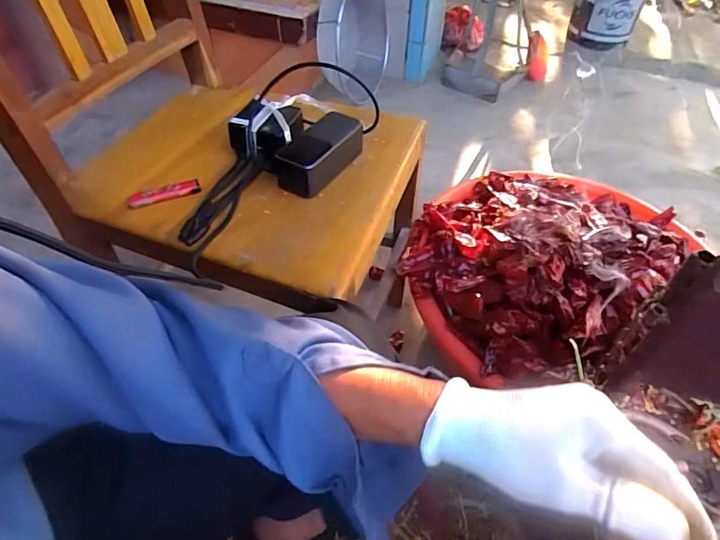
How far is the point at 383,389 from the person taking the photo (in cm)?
29.3

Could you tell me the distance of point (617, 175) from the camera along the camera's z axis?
4.653 ft

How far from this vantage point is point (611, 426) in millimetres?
246

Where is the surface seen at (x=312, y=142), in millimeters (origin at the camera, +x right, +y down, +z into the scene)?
(-59, -164, 599)

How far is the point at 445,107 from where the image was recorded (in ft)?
5.34

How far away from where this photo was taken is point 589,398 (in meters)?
0.26

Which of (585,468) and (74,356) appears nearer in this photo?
(585,468)

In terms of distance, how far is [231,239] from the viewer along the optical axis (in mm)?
544

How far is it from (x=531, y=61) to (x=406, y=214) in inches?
51.23

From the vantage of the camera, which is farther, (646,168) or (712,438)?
(646,168)

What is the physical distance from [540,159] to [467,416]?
1.33 metres

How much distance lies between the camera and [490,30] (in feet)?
6.33

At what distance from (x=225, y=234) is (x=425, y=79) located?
1.38 meters

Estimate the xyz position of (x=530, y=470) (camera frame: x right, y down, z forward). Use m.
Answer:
(0.093, 0.108, 0.251)

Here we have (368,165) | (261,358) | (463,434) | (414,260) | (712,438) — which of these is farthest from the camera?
(414,260)

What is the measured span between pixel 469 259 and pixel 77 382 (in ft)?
1.86

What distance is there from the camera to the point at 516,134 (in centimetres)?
151.3

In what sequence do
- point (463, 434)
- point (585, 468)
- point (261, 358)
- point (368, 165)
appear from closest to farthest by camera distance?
point (585, 468) < point (463, 434) < point (261, 358) < point (368, 165)

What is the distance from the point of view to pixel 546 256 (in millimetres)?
672

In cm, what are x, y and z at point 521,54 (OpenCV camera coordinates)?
(68.8, -91.3, 190.7)

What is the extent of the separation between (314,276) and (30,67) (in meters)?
0.42

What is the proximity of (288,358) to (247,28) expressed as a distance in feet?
4.58

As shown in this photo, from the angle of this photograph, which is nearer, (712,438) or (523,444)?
(523,444)
